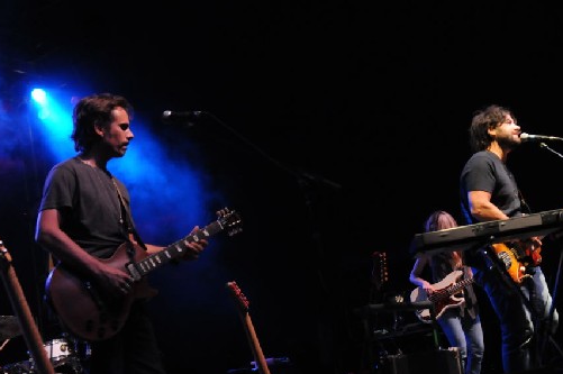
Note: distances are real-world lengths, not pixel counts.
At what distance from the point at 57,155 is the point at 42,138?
315 millimetres

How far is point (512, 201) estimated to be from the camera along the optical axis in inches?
181

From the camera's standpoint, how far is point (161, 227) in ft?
32.5

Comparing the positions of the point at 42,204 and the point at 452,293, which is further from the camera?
the point at 452,293

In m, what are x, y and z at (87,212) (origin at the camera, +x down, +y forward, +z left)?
(0.13, 3.62, 0.96)

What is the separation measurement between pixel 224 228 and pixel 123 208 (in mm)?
778

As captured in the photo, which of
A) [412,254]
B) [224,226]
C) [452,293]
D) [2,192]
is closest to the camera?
[412,254]

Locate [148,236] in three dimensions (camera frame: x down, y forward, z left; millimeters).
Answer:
(675, 9927, 1807)

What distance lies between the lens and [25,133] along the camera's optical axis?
9613 mm

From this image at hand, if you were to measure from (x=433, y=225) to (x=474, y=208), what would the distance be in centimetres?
260

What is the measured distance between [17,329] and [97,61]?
168 inches

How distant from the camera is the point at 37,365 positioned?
3.49 m

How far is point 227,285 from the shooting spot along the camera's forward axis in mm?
6746

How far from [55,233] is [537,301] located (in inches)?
116

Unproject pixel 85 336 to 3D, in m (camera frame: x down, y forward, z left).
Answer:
(0.69, 3.37, 0.90)

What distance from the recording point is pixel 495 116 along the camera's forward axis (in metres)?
4.93

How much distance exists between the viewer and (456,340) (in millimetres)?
6650

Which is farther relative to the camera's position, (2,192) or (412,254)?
(2,192)

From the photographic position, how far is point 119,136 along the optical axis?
3.98 metres

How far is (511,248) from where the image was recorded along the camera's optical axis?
14.3ft

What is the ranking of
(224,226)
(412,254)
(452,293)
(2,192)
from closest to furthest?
(412,254) < (224,226) < (452,293) < (2,192)

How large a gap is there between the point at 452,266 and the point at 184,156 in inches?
166

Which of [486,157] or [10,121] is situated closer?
[486,157]
